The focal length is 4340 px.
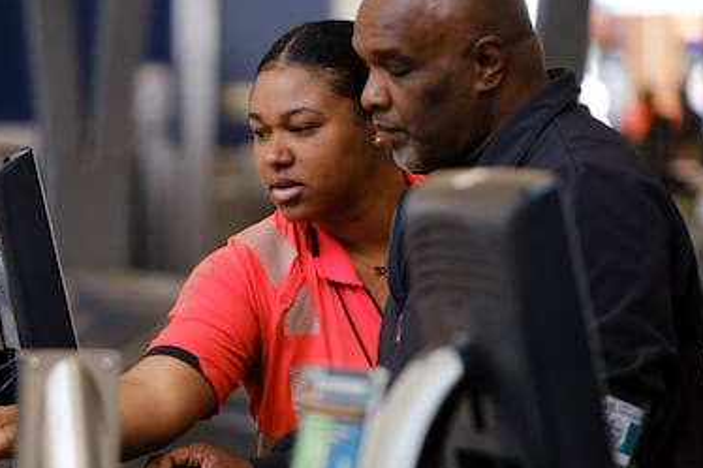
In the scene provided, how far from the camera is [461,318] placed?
3803mm

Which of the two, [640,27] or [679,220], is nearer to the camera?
[679,220]

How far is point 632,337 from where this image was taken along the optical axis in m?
4.46

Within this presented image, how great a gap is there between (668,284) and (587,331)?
0.96 metres

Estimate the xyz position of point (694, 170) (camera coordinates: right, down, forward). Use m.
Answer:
(2.43, -0.45, 30.72)

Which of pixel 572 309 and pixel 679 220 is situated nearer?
pixel 572 309

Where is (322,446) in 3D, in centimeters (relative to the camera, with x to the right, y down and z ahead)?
(-3, 18, 376)

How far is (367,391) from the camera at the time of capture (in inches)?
146

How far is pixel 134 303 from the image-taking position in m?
17.5

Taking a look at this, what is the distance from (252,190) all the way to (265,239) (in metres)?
22.1

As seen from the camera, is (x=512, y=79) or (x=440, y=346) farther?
(x=512, y=79)

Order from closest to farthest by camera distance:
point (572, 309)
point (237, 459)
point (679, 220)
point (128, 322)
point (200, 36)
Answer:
point (572, 309)
point (679, 220)
point (237, 459)
point (128, 322)
point (200, 36)

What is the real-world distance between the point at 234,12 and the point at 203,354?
2171 cm

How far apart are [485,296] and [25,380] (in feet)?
1.68

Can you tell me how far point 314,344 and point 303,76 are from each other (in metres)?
0.39

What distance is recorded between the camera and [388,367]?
199 inches

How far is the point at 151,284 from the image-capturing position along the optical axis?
59.7 feet

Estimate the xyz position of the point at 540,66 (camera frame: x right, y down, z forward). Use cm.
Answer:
(22, -19, 495)

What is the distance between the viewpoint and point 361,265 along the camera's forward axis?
627 cm

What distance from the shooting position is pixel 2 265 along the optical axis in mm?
6012

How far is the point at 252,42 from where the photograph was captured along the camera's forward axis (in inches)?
1093

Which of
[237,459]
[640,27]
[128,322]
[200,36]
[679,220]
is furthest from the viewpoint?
[640,27]

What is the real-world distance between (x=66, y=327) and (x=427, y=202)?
2098mm
